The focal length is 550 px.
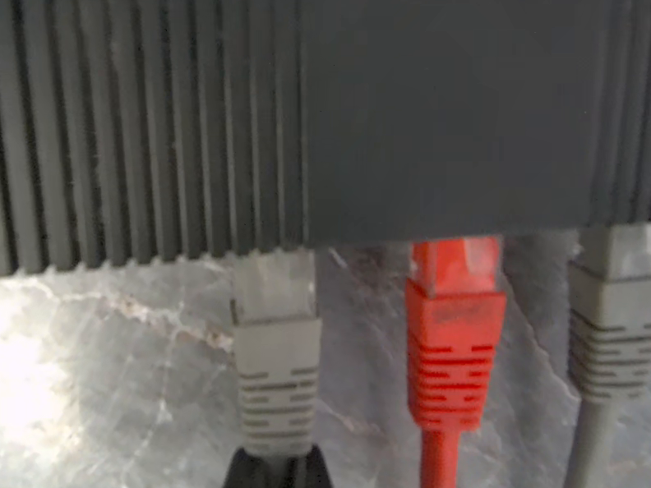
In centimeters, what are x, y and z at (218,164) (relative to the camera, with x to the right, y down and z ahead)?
(-1.3, -0.9, 6.4)

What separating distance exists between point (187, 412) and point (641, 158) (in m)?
0.083

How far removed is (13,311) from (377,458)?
0.242ft

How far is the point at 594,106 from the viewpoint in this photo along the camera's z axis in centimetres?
7.0

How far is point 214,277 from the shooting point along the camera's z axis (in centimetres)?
9.8

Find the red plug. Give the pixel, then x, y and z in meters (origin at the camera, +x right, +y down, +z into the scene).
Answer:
[454,347], at (0.019, 0.014, 0.090)

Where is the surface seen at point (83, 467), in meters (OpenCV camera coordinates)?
(-0.045, 0.038, 0.105)

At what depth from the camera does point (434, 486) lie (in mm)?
103

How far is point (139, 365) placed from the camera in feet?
0.330

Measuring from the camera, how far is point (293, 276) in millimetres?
79

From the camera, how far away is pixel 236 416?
108 millimetres

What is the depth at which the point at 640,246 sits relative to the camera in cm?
9.0

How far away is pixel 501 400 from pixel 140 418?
2.78 inches

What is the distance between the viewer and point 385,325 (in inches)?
4.29

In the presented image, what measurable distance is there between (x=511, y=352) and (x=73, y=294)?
8.3 centimetres
